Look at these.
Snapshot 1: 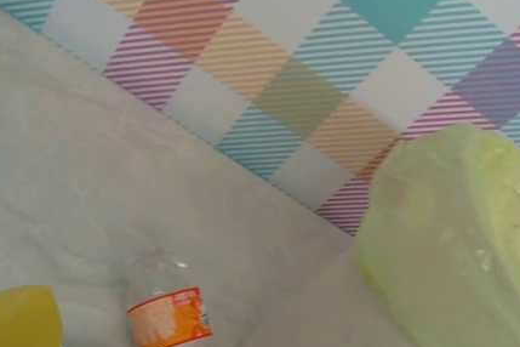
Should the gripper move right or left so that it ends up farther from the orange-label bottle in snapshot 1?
right
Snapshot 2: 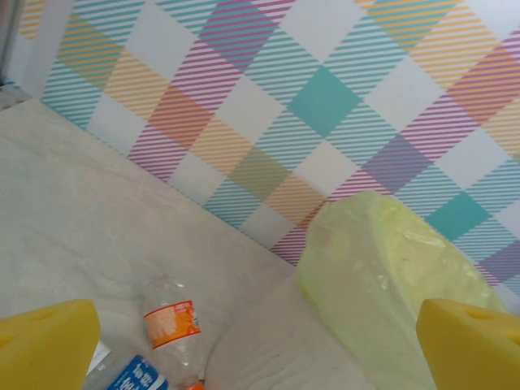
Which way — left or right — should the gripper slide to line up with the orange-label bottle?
left
